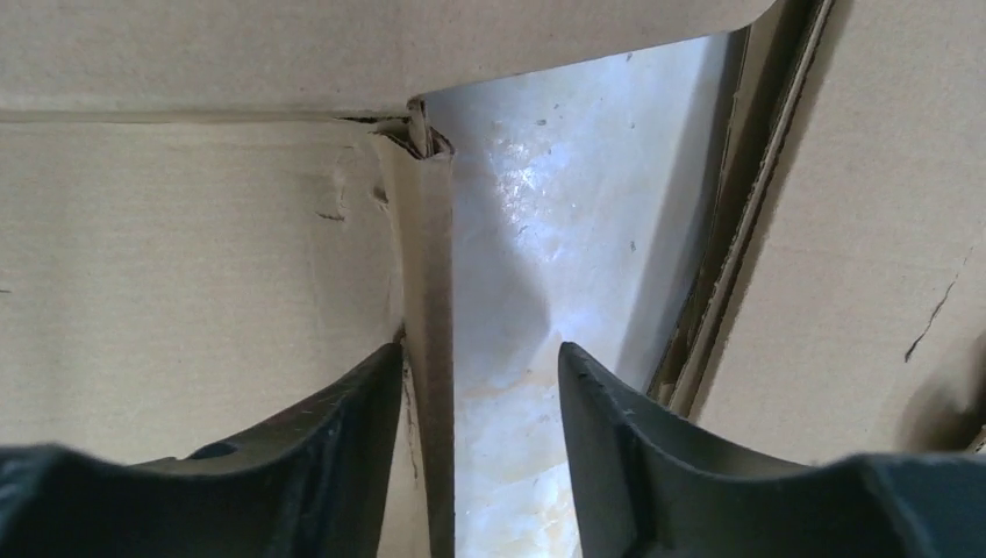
Question: pointing line of jaws within 1.2 inches of the cardboard strip @ column 412, row 145
Answer: No

Question: What distance along the pointing axis separates the jaws from the cardboard strip @ column 412, row 145? Measure in inches.
Answer: 0.7 inches

